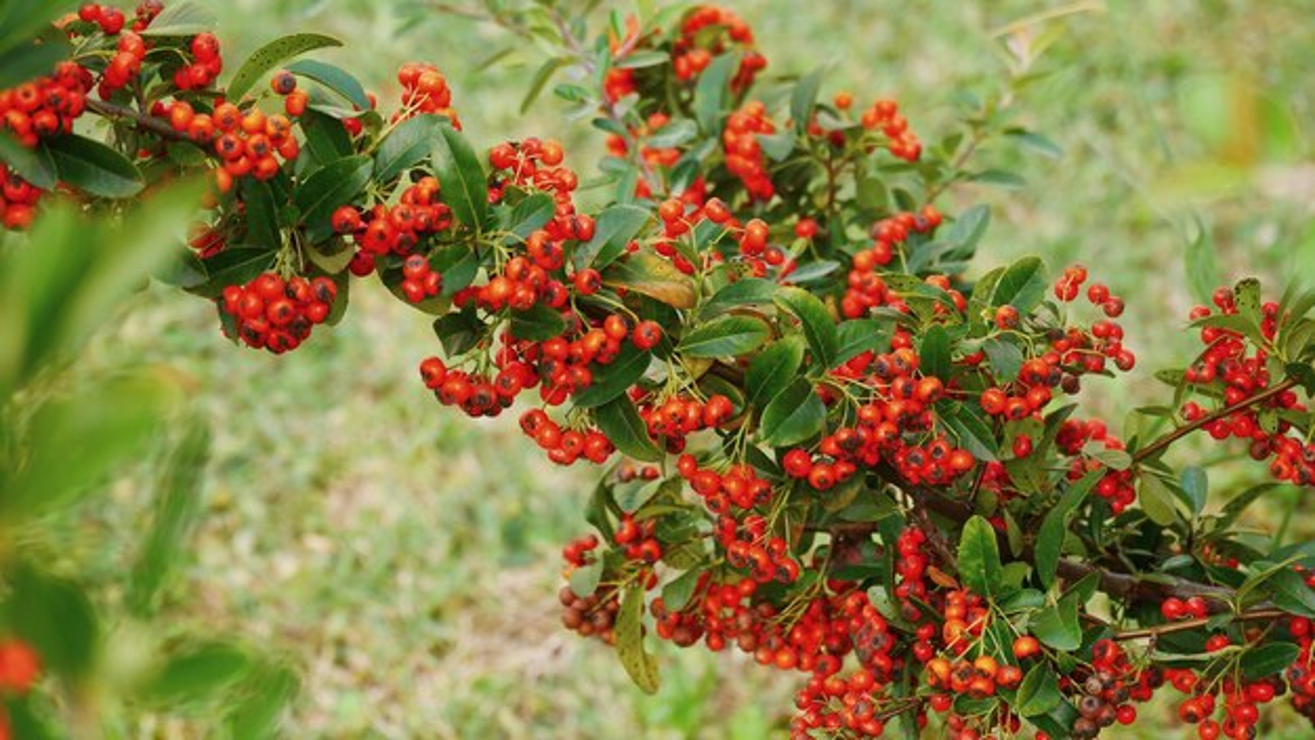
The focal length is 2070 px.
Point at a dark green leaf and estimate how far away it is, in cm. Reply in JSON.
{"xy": [274, 59], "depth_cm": 66.7}
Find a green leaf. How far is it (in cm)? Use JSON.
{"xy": [171, 516], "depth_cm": 37.3}
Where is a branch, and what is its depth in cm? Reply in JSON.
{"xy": [1211, 419], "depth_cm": 68.9}
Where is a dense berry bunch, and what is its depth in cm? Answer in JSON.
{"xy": [278, 310], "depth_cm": 63.2}
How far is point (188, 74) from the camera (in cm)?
64.0
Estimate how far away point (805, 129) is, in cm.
84.4
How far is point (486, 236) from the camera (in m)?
0.65
